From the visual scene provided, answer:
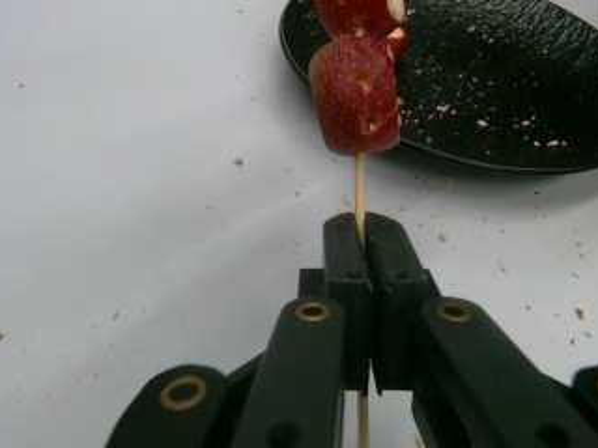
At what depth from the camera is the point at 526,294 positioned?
0.15 meters

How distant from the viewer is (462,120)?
0.666ft

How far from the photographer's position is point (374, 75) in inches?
3.22

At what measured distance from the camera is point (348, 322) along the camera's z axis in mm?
77

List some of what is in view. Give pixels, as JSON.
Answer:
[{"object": "thin wooden skewer", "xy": [357, 187]}]

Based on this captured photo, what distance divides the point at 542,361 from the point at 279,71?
7.61 inches

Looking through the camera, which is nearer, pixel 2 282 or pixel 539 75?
pixel 2 282

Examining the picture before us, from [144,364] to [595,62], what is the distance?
0.952 ft

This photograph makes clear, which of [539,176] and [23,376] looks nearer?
[23,376]

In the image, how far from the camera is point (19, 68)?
22.0 centimetres

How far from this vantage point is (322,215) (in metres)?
0.17

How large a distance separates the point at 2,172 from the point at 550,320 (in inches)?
9.01

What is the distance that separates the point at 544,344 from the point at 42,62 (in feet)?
0.90

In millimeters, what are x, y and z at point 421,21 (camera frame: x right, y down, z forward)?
(82, -135, 266)

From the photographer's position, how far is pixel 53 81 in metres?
0.21

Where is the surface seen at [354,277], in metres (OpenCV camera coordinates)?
(0.011, 0.010, 0.079)

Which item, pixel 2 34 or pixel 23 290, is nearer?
pixel 23 290

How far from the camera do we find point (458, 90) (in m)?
0.22
